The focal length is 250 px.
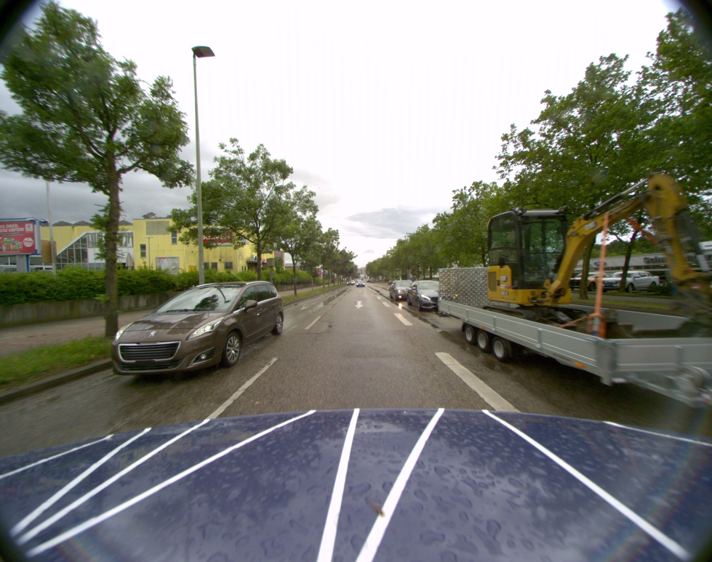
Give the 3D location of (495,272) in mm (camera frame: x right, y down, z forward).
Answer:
(2978, -232, 5377)

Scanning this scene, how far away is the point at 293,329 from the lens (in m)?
8.88

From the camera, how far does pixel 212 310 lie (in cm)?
617

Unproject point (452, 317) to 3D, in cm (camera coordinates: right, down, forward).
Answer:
(240, 84, 628)

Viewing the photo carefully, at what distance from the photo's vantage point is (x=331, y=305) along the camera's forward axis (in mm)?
17002

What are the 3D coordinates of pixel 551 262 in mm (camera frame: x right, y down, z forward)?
(3534, -393, 4543)

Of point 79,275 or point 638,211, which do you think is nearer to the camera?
point 638,211

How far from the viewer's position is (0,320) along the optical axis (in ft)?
26.7

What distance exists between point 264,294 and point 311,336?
1858 millimetres

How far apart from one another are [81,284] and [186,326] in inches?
411

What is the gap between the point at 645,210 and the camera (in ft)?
9.19

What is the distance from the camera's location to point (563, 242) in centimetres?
455

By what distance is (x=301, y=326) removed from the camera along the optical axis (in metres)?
9.38

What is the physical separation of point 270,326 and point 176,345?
2.75 meters

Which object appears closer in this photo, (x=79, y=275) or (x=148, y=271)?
(x=79, y=275)

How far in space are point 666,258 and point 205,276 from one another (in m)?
22.0

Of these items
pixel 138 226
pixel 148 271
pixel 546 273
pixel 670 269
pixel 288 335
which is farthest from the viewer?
pixel 138 226

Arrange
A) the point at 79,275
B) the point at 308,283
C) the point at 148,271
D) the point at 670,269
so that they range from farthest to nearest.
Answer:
the point at 308,283, the point at 148,271, the point at 79,275, the point at 670,269

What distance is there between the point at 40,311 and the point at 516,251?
15.3 metres

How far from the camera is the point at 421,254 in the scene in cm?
4516

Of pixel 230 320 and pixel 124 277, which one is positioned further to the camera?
pixel 124 277

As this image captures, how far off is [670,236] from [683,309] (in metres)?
0.80

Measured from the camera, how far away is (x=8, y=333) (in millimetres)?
7865
